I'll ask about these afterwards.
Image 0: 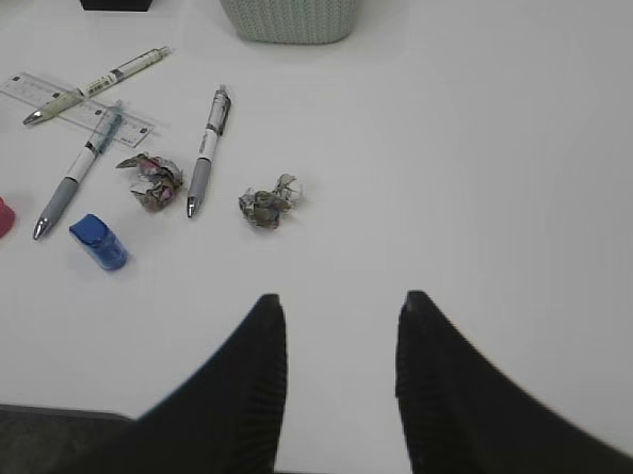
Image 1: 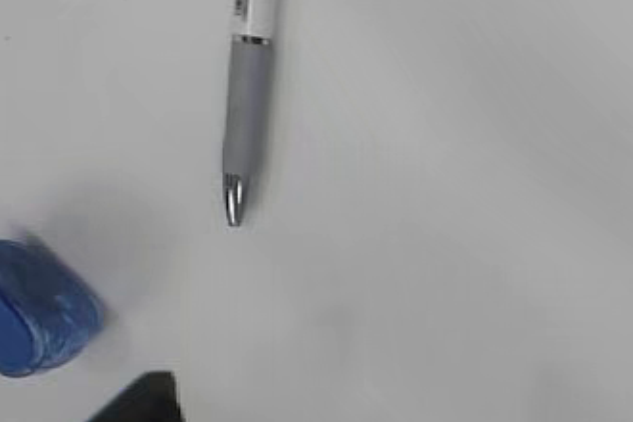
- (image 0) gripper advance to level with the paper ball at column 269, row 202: 0.255 meters
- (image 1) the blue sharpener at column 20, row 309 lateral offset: 0.107 meters to the left
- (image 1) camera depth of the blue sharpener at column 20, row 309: 0.257 meters
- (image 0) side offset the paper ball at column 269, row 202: 0.047 meters to the left
